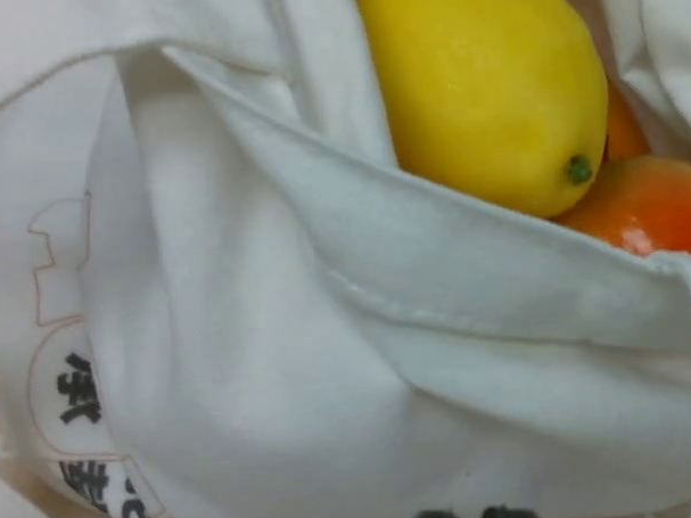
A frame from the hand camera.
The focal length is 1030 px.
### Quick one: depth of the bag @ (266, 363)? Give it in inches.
7.7 inches

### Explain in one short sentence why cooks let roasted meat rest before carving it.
Resting helps the meat keep its juices when it is cut.

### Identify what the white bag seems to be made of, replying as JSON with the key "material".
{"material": "fabric"}

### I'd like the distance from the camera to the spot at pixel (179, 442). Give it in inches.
8.3 inches

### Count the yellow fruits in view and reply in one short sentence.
There is one yellow fruit.

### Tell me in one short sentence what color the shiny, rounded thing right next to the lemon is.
The shiny, rounded thing next to the lemon is orange-red.

